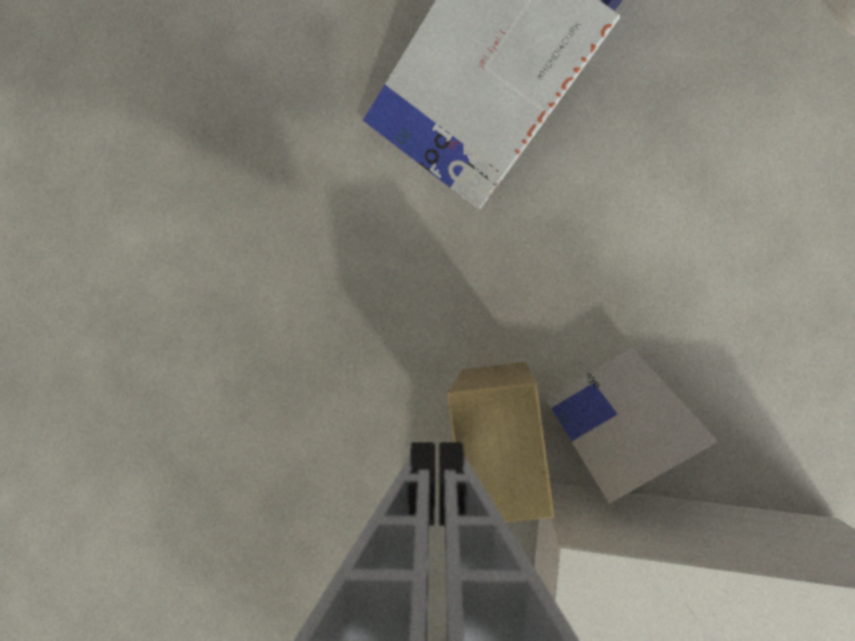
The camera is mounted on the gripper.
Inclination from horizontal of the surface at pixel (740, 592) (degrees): 0
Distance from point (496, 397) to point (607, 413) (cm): 8.3
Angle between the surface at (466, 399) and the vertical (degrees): 88
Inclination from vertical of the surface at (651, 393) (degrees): 36
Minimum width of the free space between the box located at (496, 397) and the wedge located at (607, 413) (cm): 0.7
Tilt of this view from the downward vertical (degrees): 7
